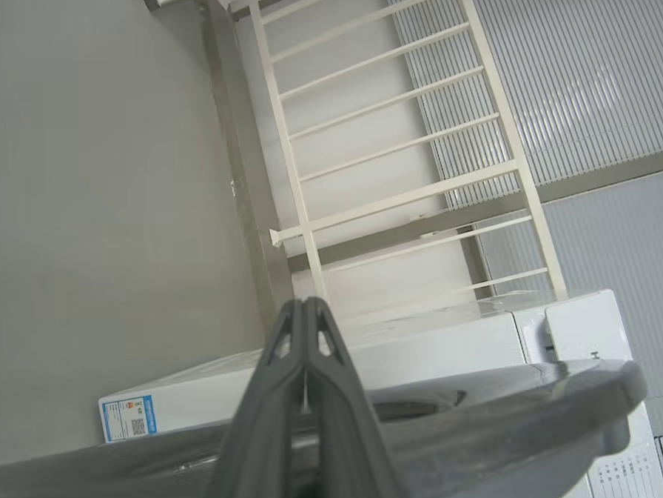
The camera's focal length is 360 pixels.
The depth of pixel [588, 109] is 116.7 cm.
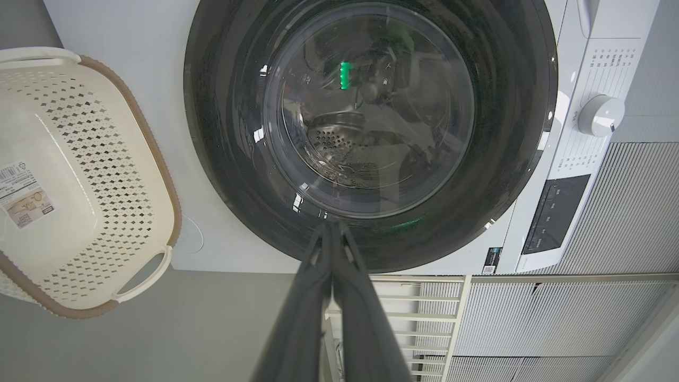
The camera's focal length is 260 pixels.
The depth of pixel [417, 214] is 40.6 cm.
